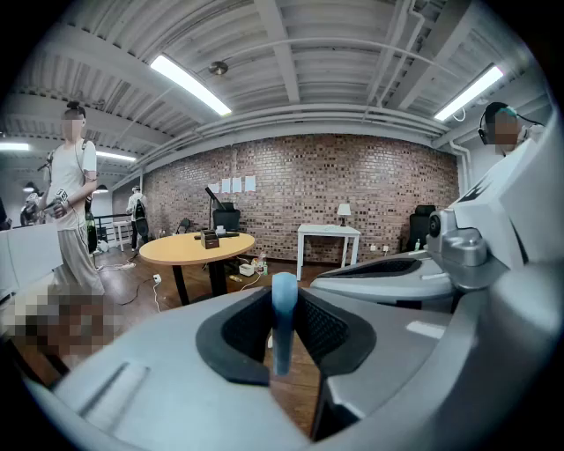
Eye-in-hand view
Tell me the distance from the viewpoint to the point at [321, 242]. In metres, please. 2.34 m
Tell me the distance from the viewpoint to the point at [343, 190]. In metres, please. 2.17 m
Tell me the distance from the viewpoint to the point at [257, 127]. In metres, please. 2.36 m
